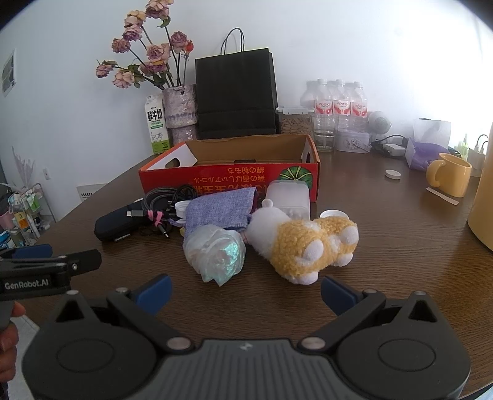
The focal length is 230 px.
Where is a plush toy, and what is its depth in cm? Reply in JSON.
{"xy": [298, 247], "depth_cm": 20.5}
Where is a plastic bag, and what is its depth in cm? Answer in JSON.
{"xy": [214, 250], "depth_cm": 21.8}
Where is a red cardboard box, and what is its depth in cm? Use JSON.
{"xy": [295, 156], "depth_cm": 56.8}
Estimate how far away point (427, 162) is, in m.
0.462
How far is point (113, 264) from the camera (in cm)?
28.4
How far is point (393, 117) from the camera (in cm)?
63.5
